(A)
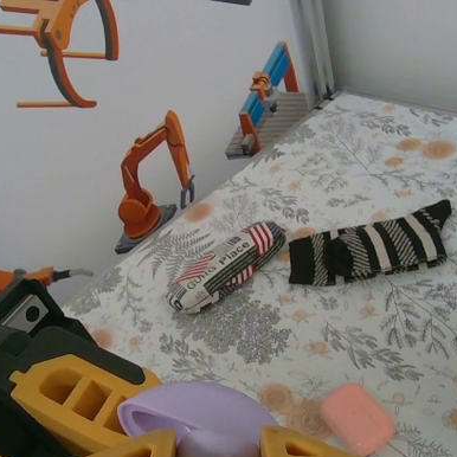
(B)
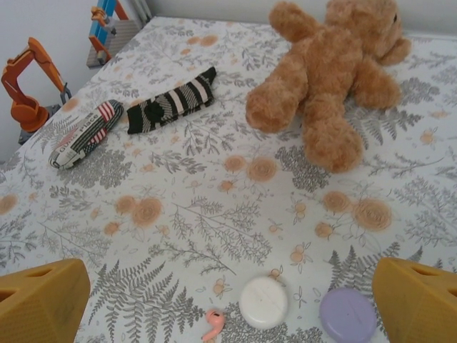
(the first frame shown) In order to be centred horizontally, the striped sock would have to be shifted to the left.
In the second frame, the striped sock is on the left.
